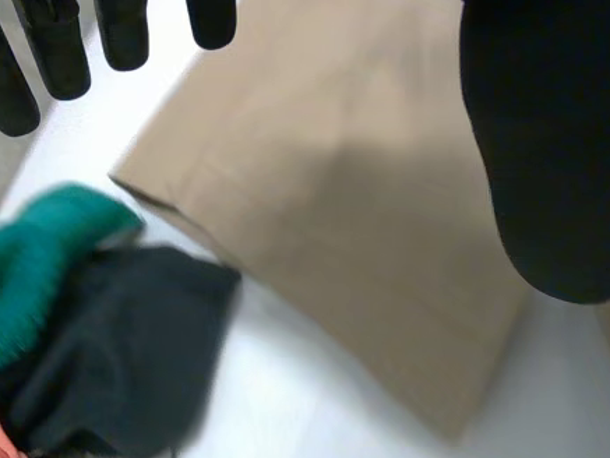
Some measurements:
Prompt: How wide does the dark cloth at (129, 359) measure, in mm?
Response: About 86 millimeters

